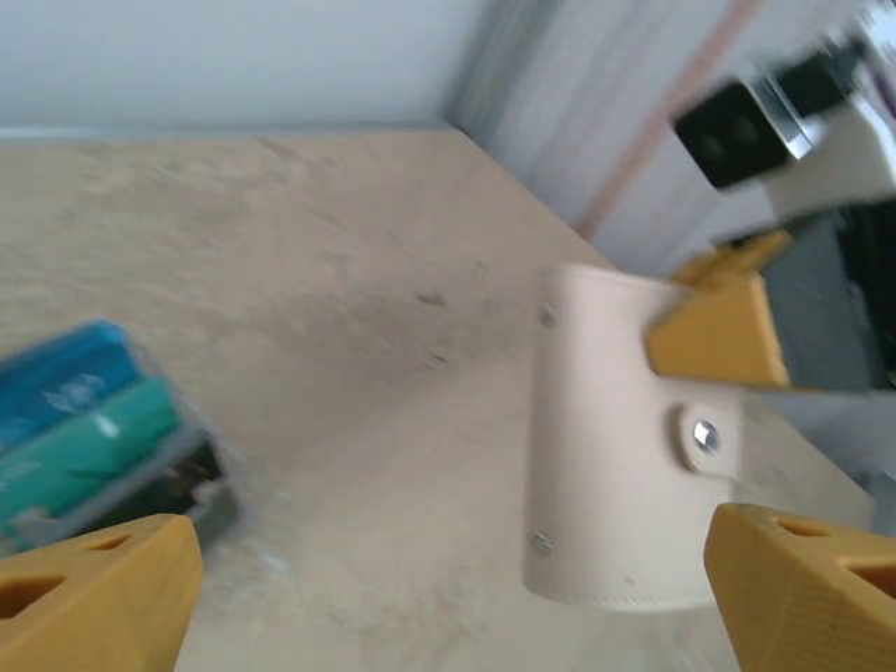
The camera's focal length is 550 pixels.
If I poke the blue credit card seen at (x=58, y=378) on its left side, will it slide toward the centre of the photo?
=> yes
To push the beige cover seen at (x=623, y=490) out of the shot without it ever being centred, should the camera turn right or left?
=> left
